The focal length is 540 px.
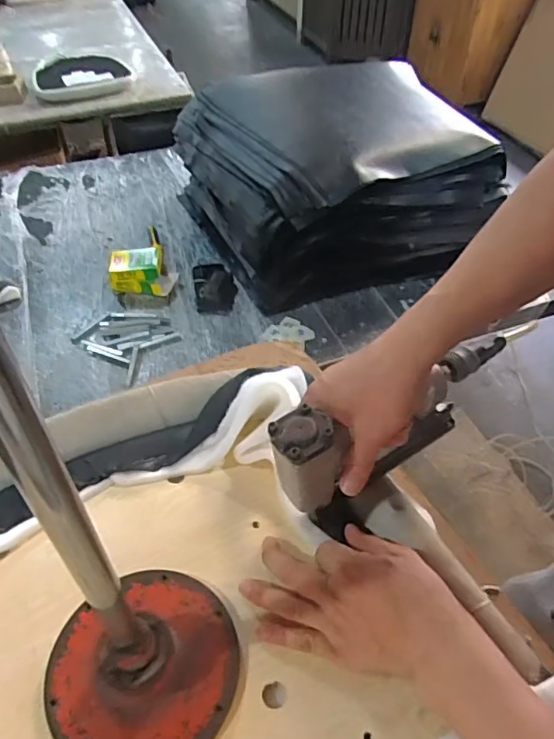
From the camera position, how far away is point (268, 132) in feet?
3.829

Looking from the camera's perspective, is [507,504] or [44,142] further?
[44,142]

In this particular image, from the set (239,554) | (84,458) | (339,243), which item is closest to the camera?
(239,554)

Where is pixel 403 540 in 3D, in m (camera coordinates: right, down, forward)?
(0.114, 0.154, 0.487)

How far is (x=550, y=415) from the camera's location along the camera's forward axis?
1997 millimetres

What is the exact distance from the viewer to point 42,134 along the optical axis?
227.1 cm

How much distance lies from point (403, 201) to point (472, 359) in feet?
2.345

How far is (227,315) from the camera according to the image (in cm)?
120.3

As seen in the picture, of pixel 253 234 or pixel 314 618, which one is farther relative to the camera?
pixel 253 234

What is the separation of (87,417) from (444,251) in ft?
3.157

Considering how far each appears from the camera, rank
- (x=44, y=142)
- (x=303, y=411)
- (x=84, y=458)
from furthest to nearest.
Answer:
(x=44, y=142) > (x=84, y=458) > (x=303, y=411)

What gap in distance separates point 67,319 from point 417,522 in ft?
3.152

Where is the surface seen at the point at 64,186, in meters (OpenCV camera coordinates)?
(-0.621, -0.536, 1.567)

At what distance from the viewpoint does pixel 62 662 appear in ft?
1.386

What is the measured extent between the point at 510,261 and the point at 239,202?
2.809 ft

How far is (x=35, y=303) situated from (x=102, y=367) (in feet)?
0.950

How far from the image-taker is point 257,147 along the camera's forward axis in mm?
1166

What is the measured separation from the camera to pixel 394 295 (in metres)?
1.306

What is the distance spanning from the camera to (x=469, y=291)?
394mm

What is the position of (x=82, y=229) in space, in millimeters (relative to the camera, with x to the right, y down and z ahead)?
(-518, -373, 1430)

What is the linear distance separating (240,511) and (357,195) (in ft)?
2.454

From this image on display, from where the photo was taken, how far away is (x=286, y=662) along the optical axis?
0.435m

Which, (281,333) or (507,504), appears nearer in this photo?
(281,333)
